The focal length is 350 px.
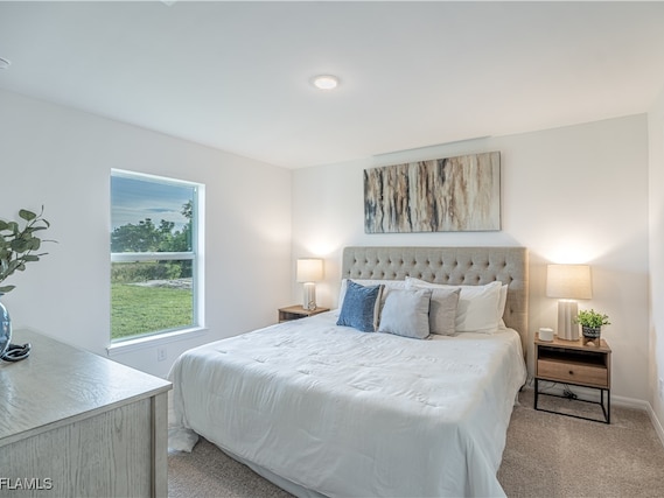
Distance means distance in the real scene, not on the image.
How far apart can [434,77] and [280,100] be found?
1.11m

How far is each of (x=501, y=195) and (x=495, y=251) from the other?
1.84 feet

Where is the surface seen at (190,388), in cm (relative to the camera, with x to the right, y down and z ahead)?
(-91, 90, 228)

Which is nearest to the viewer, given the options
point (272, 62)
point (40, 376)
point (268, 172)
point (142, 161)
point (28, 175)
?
point (40, 376)

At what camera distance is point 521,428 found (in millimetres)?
2474

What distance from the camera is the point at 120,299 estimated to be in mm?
3195

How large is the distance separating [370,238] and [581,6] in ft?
9.39

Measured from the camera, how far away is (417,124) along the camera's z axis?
9.97 ft

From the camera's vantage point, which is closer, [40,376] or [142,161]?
[40,376]

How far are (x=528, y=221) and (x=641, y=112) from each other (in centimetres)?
117

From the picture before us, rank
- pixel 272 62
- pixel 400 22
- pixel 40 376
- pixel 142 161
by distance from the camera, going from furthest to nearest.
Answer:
pixel 142 161
pixel 272 62
pixel 400 22
pixel 40 376

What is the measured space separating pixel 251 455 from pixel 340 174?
10.7ft

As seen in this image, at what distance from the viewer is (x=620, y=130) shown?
2795mm

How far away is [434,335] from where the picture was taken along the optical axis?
2.78 meters

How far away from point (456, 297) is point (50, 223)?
3.21 metres

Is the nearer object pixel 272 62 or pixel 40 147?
pixel 272 62

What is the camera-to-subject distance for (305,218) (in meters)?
4.70

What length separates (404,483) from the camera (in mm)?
1412

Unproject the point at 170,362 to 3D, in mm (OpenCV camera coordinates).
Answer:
(-1560, 1101, 3443)

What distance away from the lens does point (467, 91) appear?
7.84 ft

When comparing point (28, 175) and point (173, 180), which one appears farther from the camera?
point (173, 180)

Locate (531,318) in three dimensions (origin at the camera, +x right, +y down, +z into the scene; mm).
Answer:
(1863, 651, 3158)

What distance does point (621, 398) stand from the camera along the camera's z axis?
2805mm
